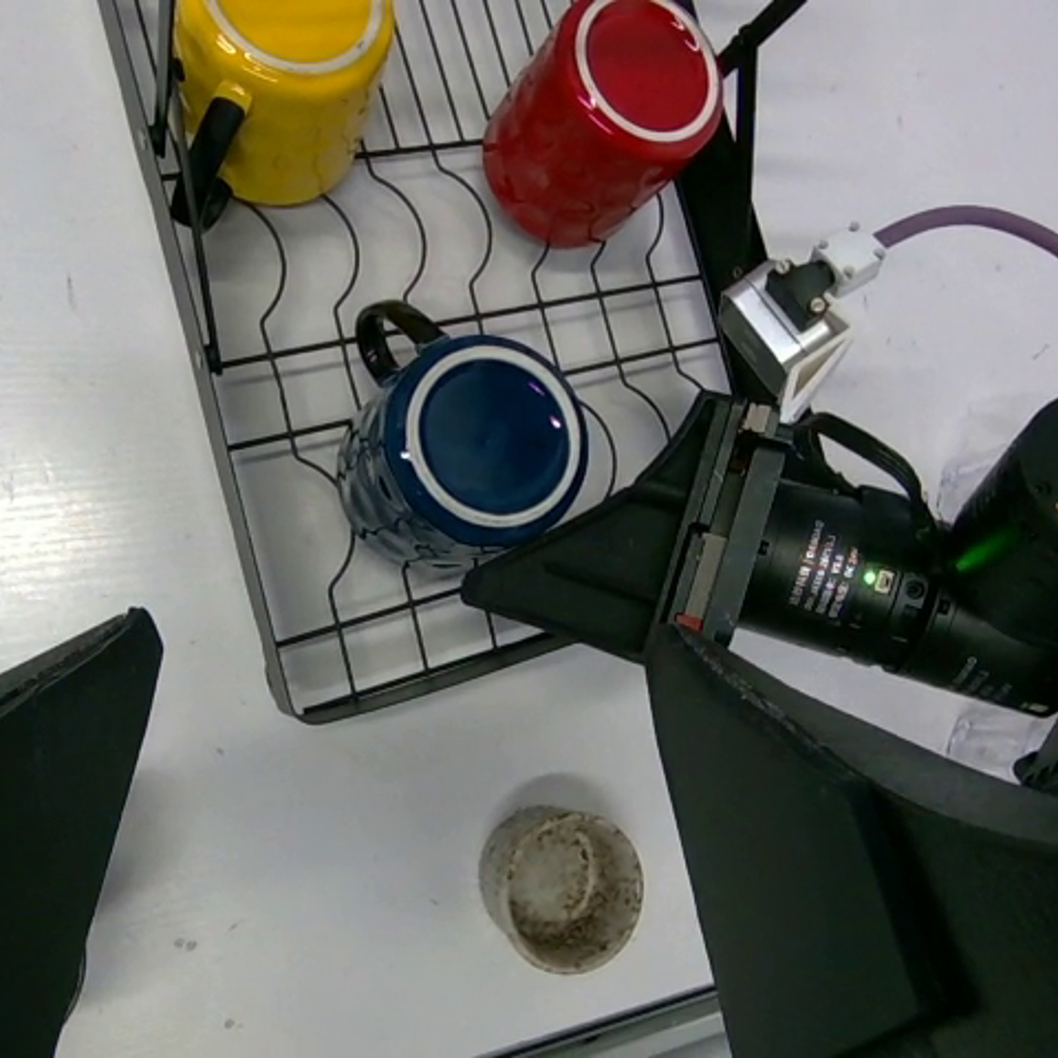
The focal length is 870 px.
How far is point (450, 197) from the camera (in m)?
0.443
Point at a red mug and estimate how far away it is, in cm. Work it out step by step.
Location: (611, 109)
Edge pixels: (535, 53), (665, 182)
Apparent span = √((665 - 535)² + (182 - 53)²) = 183 px
Real span ≈ 8.0 cm
Depth = focal length × real span / apparent span = 870 × 8.0 / 183 = 38.0 cm
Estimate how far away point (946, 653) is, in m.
0.278
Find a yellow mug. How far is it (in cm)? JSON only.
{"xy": [278, 71], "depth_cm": 31.8}
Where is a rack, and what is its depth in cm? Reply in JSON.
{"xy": [366, 633], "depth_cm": 41.4}
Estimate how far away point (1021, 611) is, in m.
0.244
